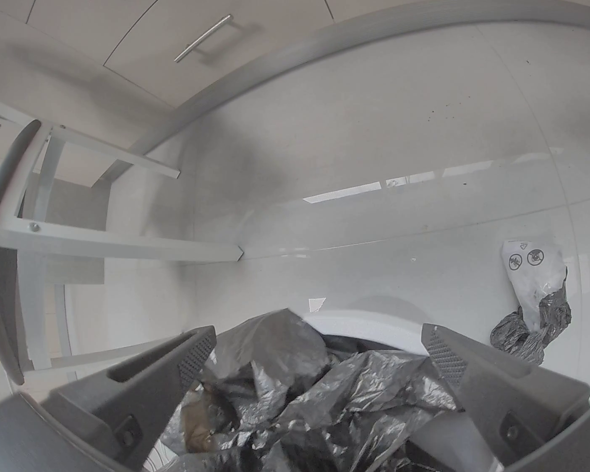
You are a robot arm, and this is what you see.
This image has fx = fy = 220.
the point at (416, 105) range from camera: 32.7 centimeters
distance from camera to the point at (409, 301): 31.3 centimeters
the point at (192, 84) observed depth: 43.1 centimeters
which nearer the point at (219, 150) or the point at (318, 27): the point at (318, 27)
sensor-to-point at (388, 72) distance: 35.6 centimeters
distance the point at (318, 27) to the point at (192, 84): 31.9 centimeters
the point at (219, 150) to the point at (388, 72) dist: 45.9 centimeters
depth of the point at (252, 306): 45.2 centimeters
